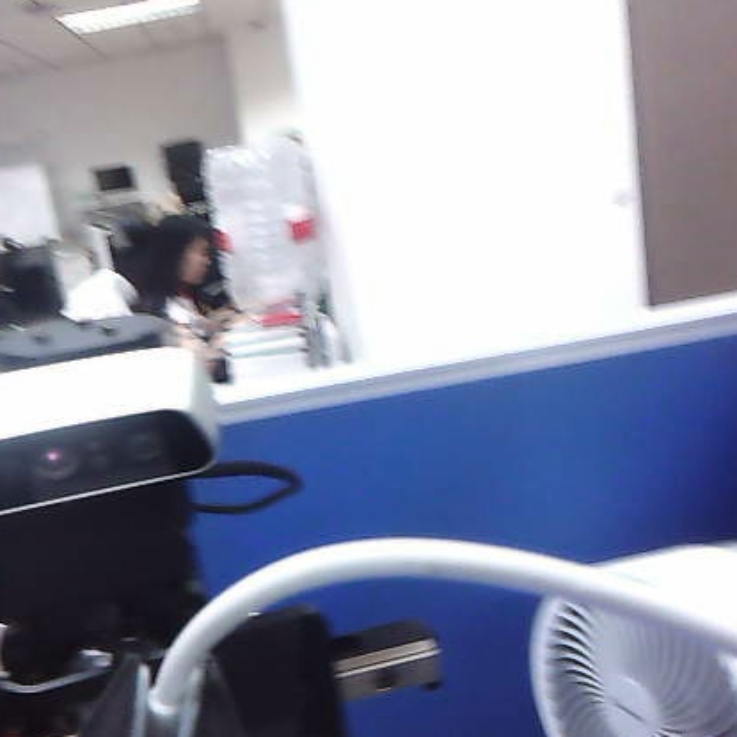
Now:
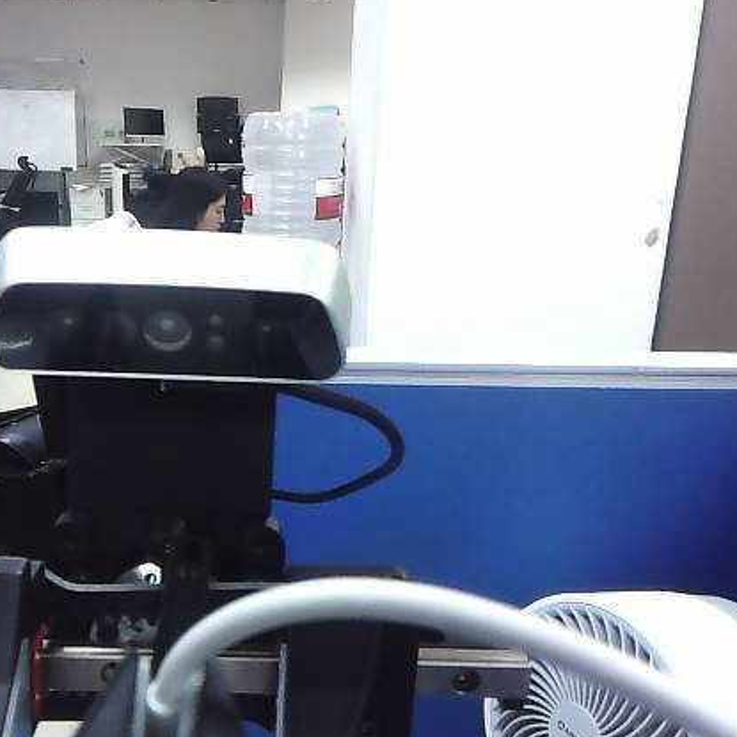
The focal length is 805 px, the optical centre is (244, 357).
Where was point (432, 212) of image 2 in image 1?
[402, 214]
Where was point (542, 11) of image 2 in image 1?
[468, 3]
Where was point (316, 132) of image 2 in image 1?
[277, 162]
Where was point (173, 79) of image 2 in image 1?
[132, 132]
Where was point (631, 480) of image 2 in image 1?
[630, 442]
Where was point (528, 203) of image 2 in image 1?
[493, 187]
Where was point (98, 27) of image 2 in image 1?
[52, 98]
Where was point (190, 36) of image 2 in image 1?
[142, 88]
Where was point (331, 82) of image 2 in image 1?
[286, 106]
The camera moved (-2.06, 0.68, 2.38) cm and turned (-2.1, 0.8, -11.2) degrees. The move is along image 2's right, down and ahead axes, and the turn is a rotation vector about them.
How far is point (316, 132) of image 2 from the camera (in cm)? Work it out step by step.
Same point in image 1: (277, 162)
Lens distortion: small
Corrected for the turn = (277, 162) rotated by (2.1, -0.8, 11.2) degrees = (307, 140)
Parallax in x = 307 - 316 = -9 px, too small to triangulate
Estimated depth ≈ 188.7 cm
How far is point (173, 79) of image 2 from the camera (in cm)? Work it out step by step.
Same point in image 1: (132, 132)
Lens distortion: small
Corrected for the turn = (132, 132) rotated by (2.1, -0.8, 11.2) degrees = (169, 81)
Parallax in x = 169 - 173 = -4 px, too small to triangulate
Estimated depth ≈ 532.2 cm
